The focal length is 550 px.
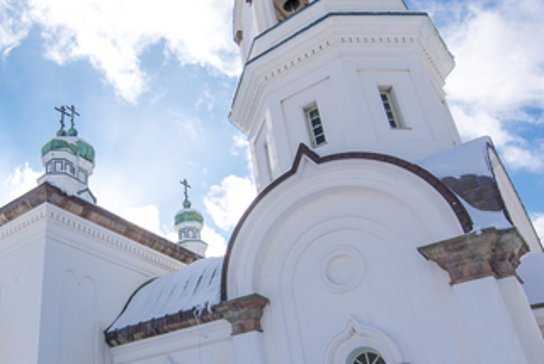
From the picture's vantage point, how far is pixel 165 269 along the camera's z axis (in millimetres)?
14545

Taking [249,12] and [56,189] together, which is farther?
[249,12]

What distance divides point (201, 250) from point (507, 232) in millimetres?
17678

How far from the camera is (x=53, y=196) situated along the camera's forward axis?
37.0 ft

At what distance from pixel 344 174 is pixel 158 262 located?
21.3ft

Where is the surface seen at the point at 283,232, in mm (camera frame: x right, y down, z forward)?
(94, 908, 10204)

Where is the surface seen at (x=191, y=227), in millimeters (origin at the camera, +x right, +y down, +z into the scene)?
(-3893, 2135, 25774)

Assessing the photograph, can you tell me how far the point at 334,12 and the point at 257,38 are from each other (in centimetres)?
195

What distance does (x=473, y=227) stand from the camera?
340 inches

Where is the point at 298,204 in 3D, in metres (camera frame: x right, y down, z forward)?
(0.35, 0.42, 10.11)

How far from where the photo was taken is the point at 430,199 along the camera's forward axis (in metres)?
9.11

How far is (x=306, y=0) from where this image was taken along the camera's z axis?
47.0ft

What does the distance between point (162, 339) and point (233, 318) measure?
2174 mm

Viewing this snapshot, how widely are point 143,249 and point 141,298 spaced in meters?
1.62

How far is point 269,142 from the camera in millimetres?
12496

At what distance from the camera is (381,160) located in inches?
378

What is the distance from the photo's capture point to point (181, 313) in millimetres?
10808

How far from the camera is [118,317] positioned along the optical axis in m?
12.3

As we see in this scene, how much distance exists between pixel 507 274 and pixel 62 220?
8205mm
